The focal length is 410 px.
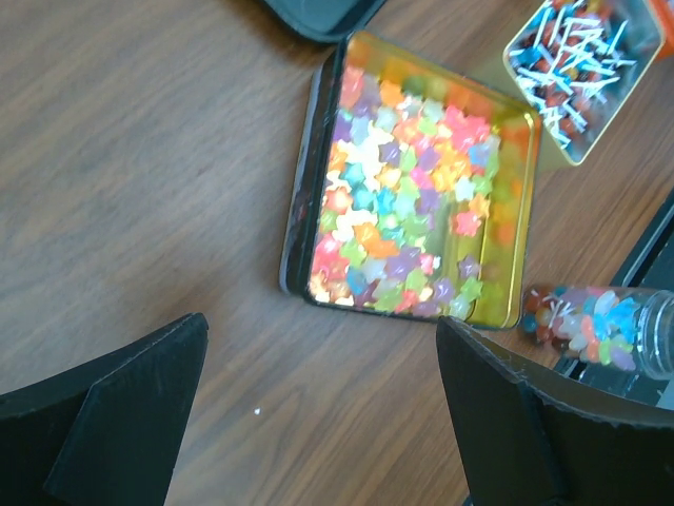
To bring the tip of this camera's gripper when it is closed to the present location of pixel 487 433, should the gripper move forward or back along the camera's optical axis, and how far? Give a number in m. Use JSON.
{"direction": "back", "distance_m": 0.049}

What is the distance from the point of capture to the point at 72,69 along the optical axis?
0.23 meters

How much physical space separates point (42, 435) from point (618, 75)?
499 millimetres

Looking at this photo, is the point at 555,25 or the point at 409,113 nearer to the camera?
the point at 409,113

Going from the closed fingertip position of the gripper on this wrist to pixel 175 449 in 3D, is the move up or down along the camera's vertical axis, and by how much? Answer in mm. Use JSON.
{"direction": "down", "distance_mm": 32}

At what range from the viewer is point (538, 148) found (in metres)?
0.31

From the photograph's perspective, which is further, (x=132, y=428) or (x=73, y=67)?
(x=73, y=67)

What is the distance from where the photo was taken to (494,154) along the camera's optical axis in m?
0.34

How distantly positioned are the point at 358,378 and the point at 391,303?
0.06 metres

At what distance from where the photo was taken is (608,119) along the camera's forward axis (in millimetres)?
352

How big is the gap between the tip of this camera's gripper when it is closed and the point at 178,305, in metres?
0.14

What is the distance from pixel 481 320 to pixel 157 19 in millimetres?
303

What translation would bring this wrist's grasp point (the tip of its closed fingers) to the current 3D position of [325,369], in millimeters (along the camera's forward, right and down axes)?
(145, -5, 56)

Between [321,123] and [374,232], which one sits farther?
[374,232]

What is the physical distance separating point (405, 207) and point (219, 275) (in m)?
0.14

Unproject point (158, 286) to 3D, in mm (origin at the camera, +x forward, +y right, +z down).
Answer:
(248, -113, 18)

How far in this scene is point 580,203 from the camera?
1.338 feet

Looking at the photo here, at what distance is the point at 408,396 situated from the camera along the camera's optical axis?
0.32m

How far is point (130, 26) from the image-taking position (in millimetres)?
242

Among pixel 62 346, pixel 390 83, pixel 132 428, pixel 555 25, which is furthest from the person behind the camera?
pixel 555 25

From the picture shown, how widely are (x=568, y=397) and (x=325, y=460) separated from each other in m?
0.25

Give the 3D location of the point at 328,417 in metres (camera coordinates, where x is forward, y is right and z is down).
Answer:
(0.294, -0.011, 0.116)

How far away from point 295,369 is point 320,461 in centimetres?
7.0

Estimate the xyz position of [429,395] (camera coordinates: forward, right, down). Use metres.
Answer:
(0.331, 0.069, 0.113)

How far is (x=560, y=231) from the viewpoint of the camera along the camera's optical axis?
396mm

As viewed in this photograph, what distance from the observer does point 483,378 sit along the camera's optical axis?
3.98 inches

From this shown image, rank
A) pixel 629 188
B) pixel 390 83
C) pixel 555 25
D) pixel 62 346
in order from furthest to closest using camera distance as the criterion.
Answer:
pixel 629 188
pixel 555 25
pixel 390 83
pixel 62 346
